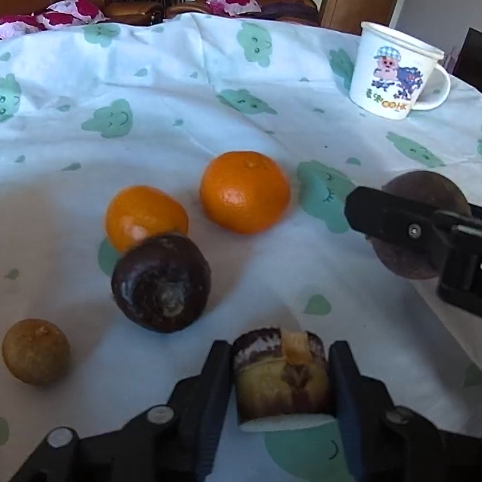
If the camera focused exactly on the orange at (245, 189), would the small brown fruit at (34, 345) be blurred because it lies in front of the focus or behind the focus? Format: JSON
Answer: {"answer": "in front of the focus"}
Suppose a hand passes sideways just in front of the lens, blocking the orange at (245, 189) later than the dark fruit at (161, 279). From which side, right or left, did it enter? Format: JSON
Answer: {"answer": "left"}
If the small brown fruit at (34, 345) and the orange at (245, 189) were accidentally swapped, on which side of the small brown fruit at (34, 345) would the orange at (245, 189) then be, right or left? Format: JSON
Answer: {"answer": "left"}
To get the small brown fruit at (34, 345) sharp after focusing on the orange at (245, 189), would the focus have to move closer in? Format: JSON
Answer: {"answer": "yes"}
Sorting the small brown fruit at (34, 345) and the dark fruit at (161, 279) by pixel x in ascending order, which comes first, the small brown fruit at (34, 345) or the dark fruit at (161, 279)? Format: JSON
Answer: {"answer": "the small brown fruit"}
